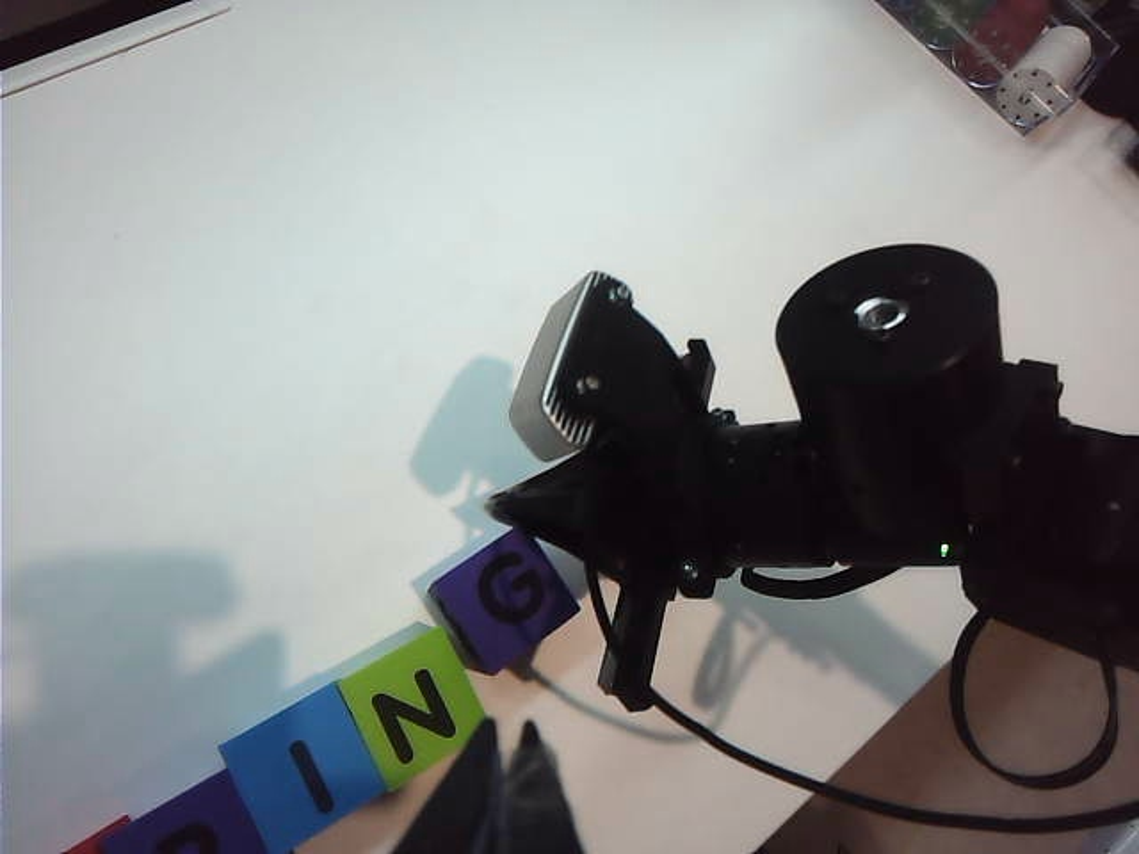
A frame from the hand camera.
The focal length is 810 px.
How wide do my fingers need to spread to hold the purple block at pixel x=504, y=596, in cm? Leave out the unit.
5.3
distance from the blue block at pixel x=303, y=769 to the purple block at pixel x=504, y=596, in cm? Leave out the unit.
10.7
